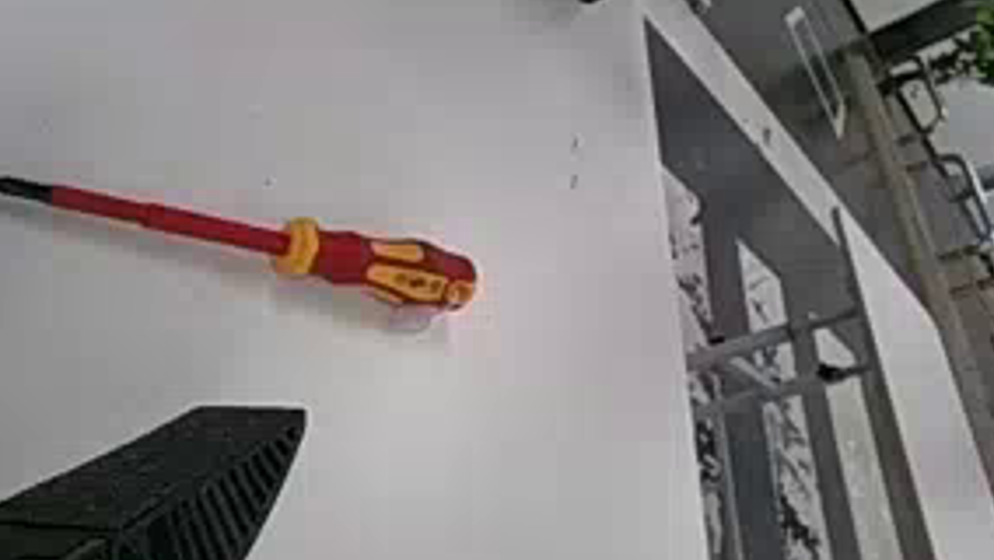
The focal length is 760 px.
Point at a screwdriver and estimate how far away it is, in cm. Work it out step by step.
Position in the image: (407, 271)
Endpoints: (58, 185), (472, 289)
Size in the image = sqrt((472 - 58)^2 + (289 - 185)^2) = 427 px
True size: about 17.7 cm
Depth = focal length * true size / size in the image = 760 * 17.7 / 427 = 31.5 cm
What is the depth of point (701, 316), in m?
2.547
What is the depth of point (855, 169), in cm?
653.7
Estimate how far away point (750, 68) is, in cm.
456.8
